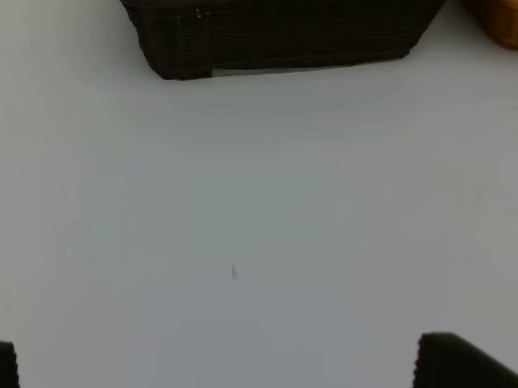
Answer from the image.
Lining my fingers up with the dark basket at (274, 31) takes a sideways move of 5.9 centimeters to the right.
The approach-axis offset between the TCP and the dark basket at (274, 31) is 40.1 centimeters.
